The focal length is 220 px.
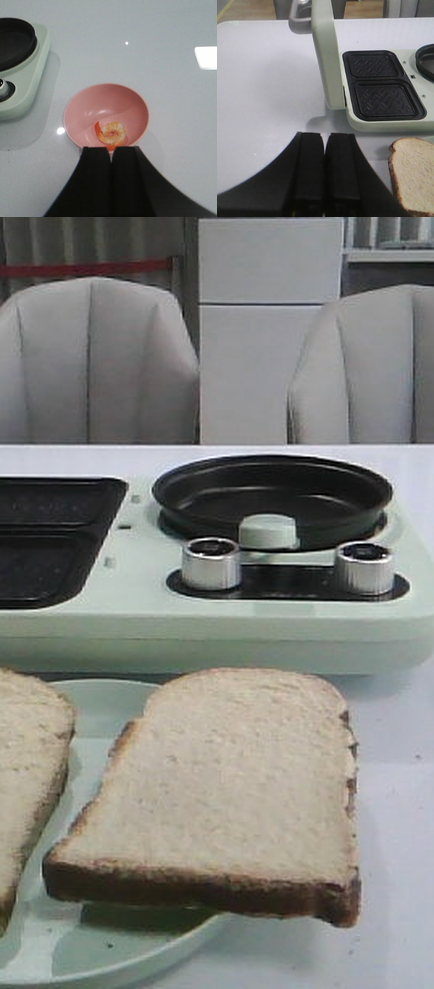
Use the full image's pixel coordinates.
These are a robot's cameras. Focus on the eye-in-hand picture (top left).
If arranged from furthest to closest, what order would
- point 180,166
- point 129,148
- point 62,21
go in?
1. point 62,21
2. point 180,166
3. point 129,148

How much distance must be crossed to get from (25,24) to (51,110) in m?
0.206

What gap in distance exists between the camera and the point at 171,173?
0.349 meters

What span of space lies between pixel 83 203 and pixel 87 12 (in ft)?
2.152

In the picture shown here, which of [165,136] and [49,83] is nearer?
[165,136]

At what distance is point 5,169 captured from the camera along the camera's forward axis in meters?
0.363

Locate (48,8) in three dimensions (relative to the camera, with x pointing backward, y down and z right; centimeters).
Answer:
(-66.9, -30.1, -18.1)

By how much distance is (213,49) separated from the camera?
0.523 meters

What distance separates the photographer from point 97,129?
385 mm

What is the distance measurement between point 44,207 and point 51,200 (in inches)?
0.52

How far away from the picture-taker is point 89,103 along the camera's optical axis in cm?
39.3

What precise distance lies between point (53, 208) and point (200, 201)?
30.9 centimetres

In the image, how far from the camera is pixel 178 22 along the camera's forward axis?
1.956 ft

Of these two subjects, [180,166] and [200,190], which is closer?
[200,190]

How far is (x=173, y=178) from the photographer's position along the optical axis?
34.4 cm

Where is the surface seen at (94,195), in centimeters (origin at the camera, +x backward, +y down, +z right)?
(-7.7, 3.0, -0.5)

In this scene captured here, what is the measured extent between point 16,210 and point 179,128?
29.0 cm

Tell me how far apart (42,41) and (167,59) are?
0.282m

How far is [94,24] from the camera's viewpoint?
0.607 meters

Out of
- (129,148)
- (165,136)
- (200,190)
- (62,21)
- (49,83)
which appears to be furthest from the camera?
(62,21)

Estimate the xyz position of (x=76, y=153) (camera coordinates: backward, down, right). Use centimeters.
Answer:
(-37.5, 7.5, -5.3)

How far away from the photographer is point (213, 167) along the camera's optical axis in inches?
13.86

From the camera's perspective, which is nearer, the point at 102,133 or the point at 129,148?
the point at 129,148
